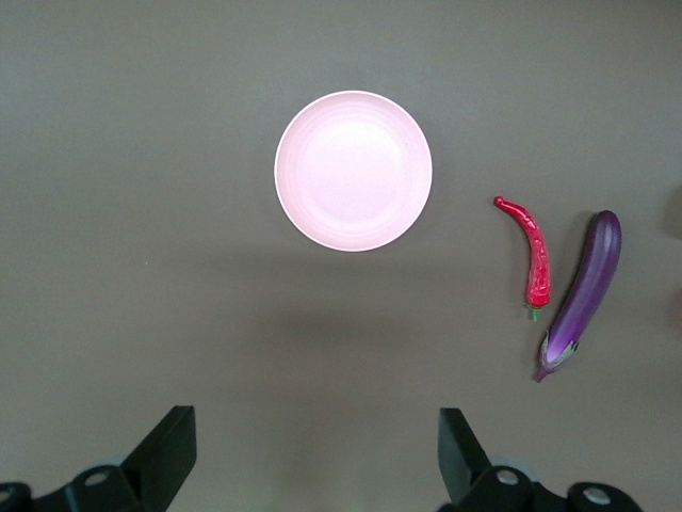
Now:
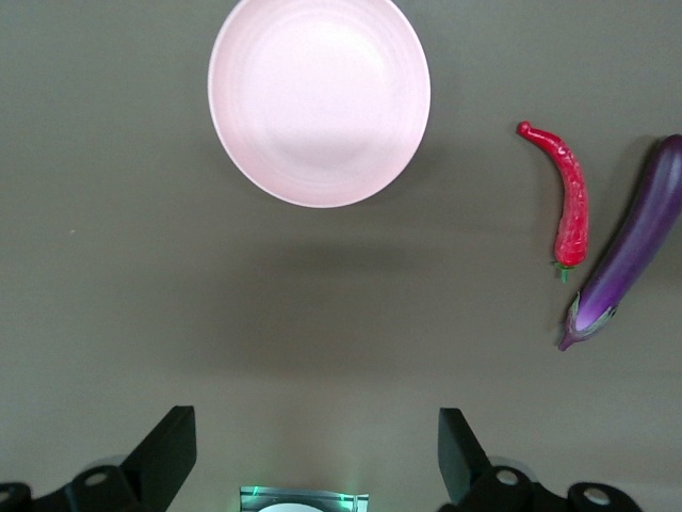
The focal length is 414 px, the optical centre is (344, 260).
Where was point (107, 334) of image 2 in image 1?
[154, 354]
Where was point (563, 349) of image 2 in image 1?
[538, 381]
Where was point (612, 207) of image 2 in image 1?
[567, 263]
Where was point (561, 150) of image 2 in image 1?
[525, 218]
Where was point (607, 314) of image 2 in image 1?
[571, 347]
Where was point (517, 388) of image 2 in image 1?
[502, 419]
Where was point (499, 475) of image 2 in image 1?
on the gripper
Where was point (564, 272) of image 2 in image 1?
[535, 312]
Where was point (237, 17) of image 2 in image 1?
[300, 116]
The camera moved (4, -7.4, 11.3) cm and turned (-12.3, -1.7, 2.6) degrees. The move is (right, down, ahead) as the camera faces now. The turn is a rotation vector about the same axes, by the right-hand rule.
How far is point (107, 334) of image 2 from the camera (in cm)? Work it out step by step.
Same point in image 1: (154, 354)
Lens distortion: small
Without the rotation = (154, 354) rotated by (12.3, 1.7, -2.6) degrees = (176, 271)
Parallax in x = 176 - 107 = 69 px
Pixels from centre = 176 - 344 = -168 px
Depth = (focal length * move right - pixels from centre * move ahead) / parallax = (414 * 4 - (-168) * 11.3) / 69 = (1656 - (-1898.4)) / 69 = 3554.4 / 69 = 51.5 cm
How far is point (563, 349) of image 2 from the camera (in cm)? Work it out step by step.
Same point in image 1: (538, 381)
Lens distortion: small
Without the rotation = (538, 381) rotated by (12.3, 1.7, -2.6) degrees = (549, 281)
Parallax in y = 281 - 349 = -68 px
Pixels from centre = 281 - 260 = 21 px
Depth = (focal length * move down - pixels from centre * move ahead) / parallax = (414 * (-7.4) - 21 * 11.3) / (-68) = (-3063.6 - 237.3) / (-68) = -3300.9 / (-68) = 48.5 cm
